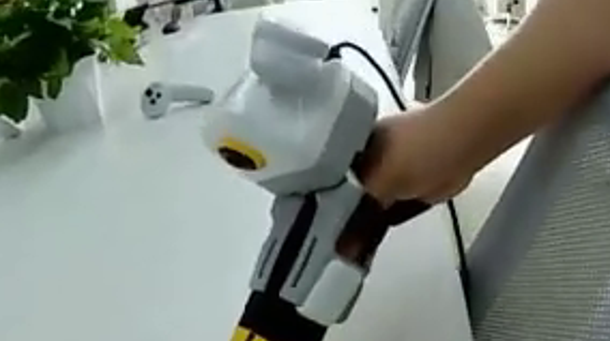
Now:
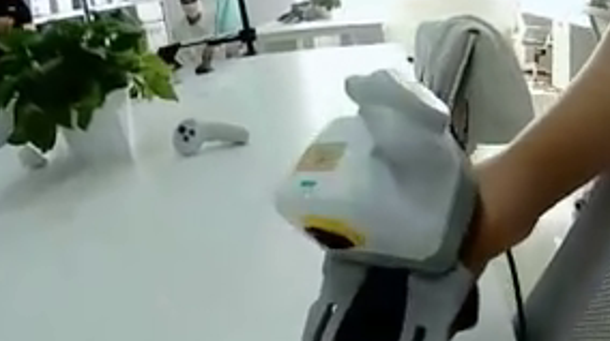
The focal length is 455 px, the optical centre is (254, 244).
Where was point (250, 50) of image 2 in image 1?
[217, 7]
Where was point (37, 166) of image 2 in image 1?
[11, 137]
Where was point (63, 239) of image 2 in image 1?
[39, 207]
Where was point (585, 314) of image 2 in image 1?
[524, 263]
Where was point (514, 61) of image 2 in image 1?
[478, 13]
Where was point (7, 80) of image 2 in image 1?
out of view
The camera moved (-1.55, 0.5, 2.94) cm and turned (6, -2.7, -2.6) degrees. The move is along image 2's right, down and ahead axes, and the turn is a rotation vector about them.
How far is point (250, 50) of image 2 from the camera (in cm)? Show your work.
Same point in image 1: (217, 7)
Lens distortion: too large to triangulate
Estimated depth ≈ 203.2 cm
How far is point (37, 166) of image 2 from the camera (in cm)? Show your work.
Same point in image 1: (11, 137)
Lens distortion: too large to triangulate
Estimated depth ≈ 88.1 cm
